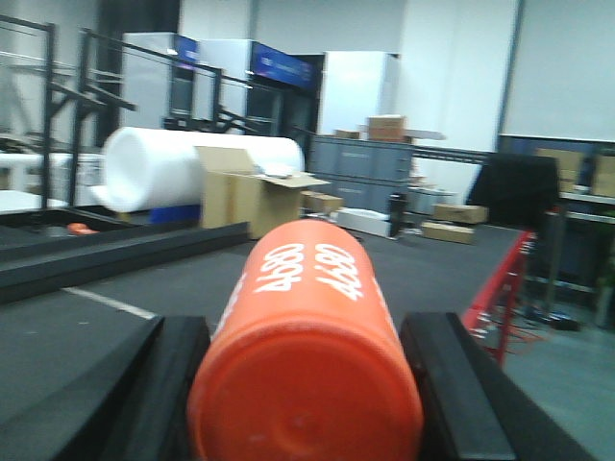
the surface at <509, 424>–the surface at <297, 275> distance ... 0.06 m
lens-to-orange cylinder seen at <307, 336> distance ... 0.09 m
